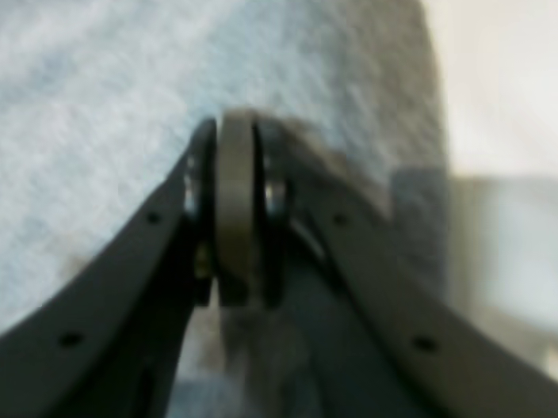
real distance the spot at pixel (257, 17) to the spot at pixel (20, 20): 7.8 cm
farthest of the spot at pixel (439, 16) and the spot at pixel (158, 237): the spot at pixel (439, 16)
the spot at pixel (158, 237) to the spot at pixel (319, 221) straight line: 3.0 cm
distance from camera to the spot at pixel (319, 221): 8.3 cm
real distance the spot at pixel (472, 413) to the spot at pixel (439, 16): 8.3 cm
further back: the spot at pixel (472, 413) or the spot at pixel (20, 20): the spot at pixel (20, 20)
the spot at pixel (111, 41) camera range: 12.2 cm
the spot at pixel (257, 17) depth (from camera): 10.8 cm
